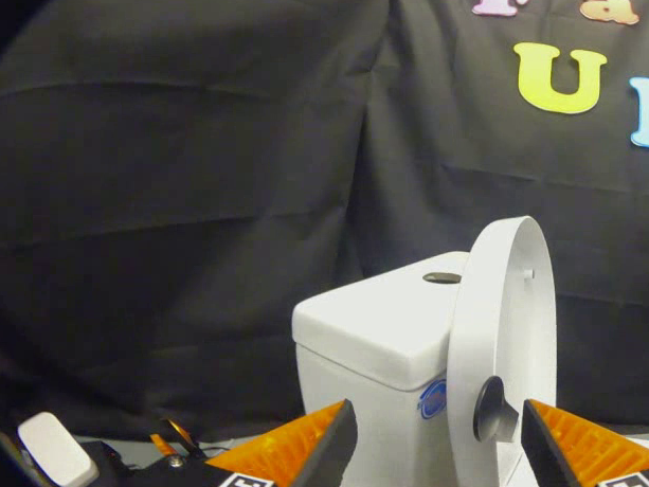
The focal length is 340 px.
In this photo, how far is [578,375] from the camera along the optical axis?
33.44 inches

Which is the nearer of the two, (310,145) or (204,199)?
(204,199)

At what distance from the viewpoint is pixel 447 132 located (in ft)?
3.45

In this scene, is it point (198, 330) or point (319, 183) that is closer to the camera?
point (198, 330)

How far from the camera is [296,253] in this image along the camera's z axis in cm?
108.1

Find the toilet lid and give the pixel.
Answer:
(499, 364)

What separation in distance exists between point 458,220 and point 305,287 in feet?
1.86

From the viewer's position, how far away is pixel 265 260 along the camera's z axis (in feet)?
3.34

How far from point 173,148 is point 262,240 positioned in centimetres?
40.5

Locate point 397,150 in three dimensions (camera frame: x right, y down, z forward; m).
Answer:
(0.234, -0.366, 1.117)

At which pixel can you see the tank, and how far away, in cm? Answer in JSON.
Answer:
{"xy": [381, 335], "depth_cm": 24.3}

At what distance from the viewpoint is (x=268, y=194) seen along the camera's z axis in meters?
0.99

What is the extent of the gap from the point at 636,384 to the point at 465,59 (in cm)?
152.5

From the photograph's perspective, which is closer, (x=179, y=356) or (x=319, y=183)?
(x=179, y=356)

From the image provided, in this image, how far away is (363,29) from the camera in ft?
3.46

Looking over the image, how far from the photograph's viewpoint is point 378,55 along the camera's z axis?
113.3 centimetres

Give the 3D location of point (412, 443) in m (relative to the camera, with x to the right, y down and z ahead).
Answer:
(0.056, 0.188, 0.229)

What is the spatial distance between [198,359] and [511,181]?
1.17 meters

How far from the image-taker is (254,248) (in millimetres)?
989
